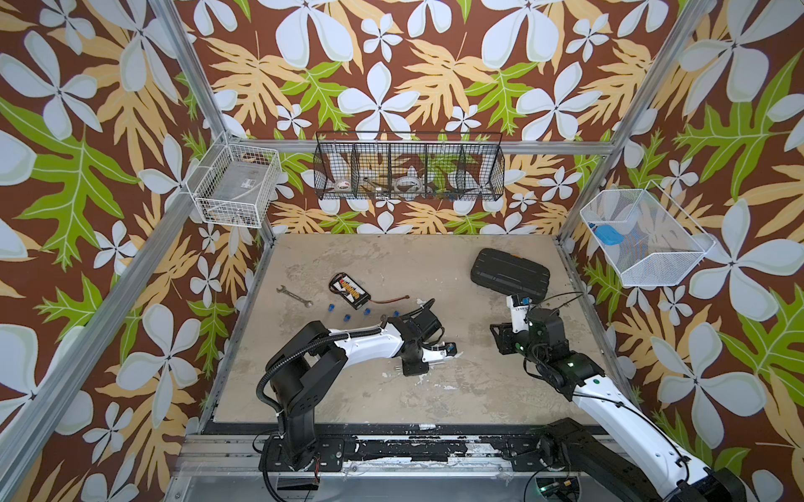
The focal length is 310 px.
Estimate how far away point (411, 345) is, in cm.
67.1
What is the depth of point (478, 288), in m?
1.078
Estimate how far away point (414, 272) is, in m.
1.119
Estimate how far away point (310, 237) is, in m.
1.242
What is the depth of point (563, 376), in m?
0.572
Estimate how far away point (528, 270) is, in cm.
104.4
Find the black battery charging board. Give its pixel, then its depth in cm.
(359, 298), 103.4 cm
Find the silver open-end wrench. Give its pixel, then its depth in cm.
(307, 303), 103.1 cm
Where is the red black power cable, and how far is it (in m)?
(408, 296), 1.044 m
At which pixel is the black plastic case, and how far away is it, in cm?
(495, 270), 105.0 cm
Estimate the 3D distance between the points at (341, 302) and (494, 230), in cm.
67.7
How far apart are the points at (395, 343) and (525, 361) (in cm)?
32.7
